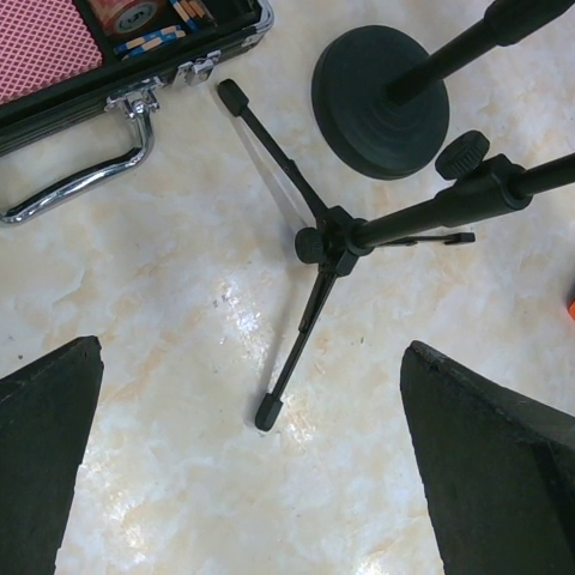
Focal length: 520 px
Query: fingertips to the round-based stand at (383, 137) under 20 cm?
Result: No.
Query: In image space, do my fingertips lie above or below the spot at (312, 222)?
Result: Below.
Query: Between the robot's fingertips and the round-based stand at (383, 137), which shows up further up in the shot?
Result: The round-based stand at (383, 137).
